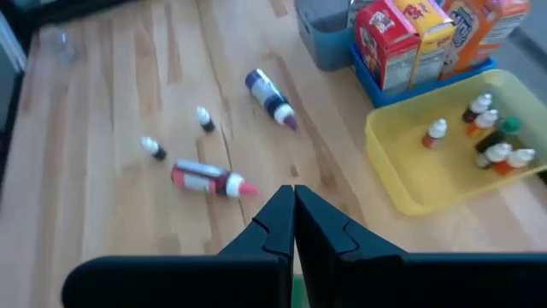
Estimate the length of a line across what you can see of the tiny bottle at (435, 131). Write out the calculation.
True size ~ 3.9 cm
Endpoints: (423, 144), (445, 122)
Apparent size = sqrt((445 - 423)**2 + (144 - 122)**2) = 31 px
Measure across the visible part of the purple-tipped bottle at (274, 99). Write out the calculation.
True size ~ 3.2 cm
Endpoints: (265, 108), (282, 94)
Apparent size = sqrt((282 - 265)**2 + (108 - 94)**2) = 22 px
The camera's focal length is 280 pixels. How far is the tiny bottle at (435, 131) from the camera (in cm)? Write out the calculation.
Depth = focal length * true size / apparent size = 280 * 3.9 / 31 = 35.2 cm
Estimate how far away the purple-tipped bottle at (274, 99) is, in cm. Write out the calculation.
Depth = focal length * true size / apparent size = 280 * 3.2 / 22 = 40.7 cm
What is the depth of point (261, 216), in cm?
7.8
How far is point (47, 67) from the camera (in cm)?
54.6
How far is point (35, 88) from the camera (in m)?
0.523
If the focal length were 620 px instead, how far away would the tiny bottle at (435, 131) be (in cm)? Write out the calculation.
Depth = focal length * true size / apparent size = 620 * 3.9 / 31 = 78.0 cm
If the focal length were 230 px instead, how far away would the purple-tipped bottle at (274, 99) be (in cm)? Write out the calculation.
Depth = focal length * true size / apparent size = 230 * 3.2 / 22 = 33.5 cm
